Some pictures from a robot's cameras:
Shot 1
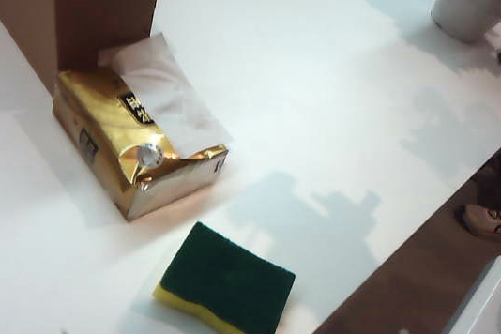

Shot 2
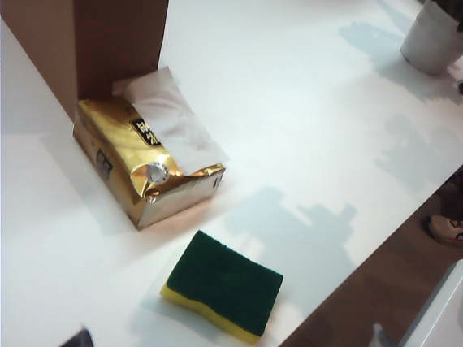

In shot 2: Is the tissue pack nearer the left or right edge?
Left

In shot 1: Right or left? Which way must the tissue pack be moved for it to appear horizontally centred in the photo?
Right

